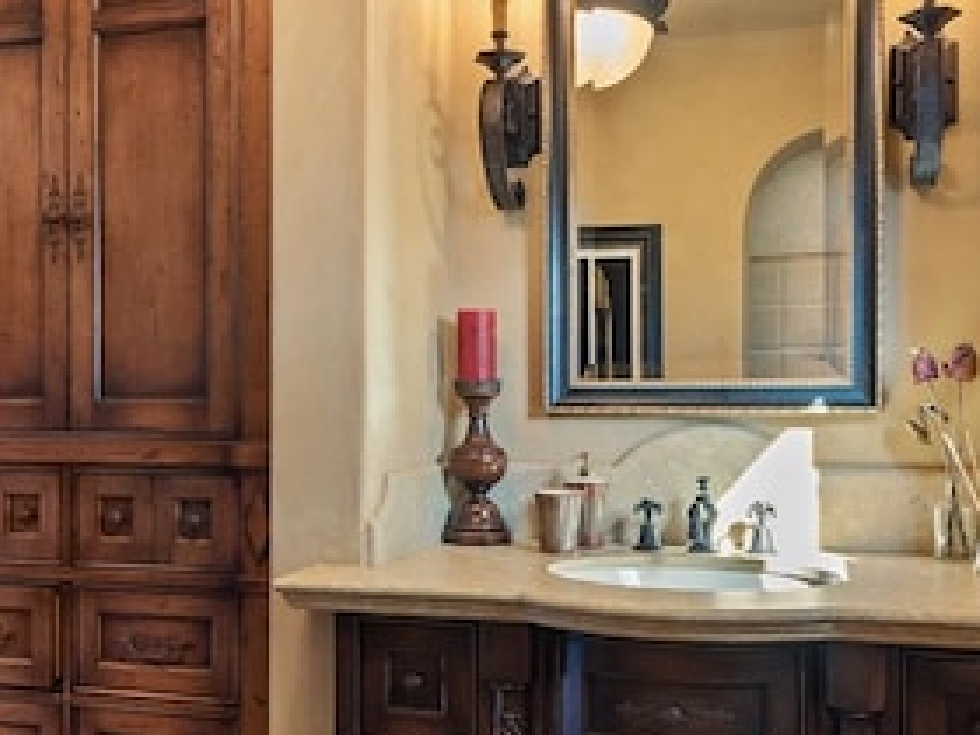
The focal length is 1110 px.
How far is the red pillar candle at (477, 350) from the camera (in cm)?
226.8
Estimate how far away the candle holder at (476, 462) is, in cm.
228.5
